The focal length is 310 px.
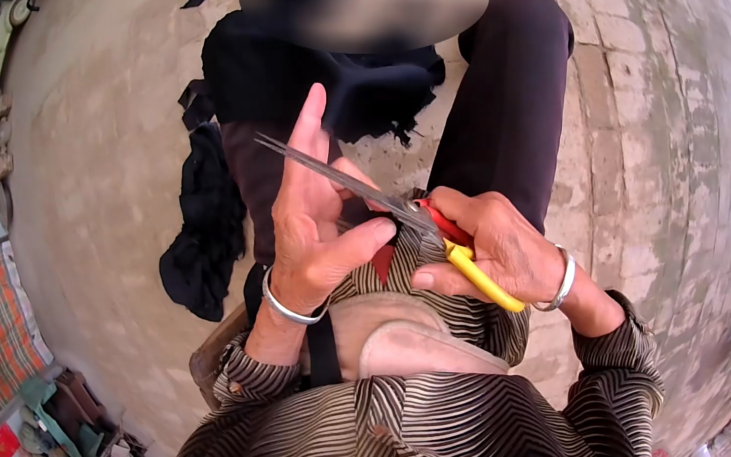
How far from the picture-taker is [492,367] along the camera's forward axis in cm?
28.8

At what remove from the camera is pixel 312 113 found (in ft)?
0.635

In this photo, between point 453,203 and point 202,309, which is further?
point 202,309

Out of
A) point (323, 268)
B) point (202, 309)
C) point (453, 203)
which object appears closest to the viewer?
point (323, 268)

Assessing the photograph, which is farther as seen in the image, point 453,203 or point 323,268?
point 453,203

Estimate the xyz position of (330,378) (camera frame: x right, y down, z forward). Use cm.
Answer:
(-3.4, 14.0, 26.9)

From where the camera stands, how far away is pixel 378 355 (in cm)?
25.9

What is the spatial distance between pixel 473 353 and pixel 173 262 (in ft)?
2.962

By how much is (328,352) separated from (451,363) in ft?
0.389

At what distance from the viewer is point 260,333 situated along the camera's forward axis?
24.2 cm

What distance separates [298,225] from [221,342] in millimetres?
231

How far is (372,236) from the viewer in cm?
19.1

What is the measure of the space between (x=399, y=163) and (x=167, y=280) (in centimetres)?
83.8

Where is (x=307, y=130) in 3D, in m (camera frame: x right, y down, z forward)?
(-0.038, -0.064, 0.194)

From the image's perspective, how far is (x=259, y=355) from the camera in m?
0.254

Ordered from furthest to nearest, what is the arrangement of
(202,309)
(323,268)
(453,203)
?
(202,309)
(453,203)
(323,268)

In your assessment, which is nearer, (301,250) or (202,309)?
(301,250)

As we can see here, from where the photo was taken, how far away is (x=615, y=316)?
20.7 centimetres

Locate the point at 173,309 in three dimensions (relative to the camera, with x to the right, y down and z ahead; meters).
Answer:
(-0.714, 0.289, 0.965)

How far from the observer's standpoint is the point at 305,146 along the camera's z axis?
0.195 meters

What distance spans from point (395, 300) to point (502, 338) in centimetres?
12.2

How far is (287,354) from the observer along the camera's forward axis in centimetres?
26.5

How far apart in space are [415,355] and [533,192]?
210 mm
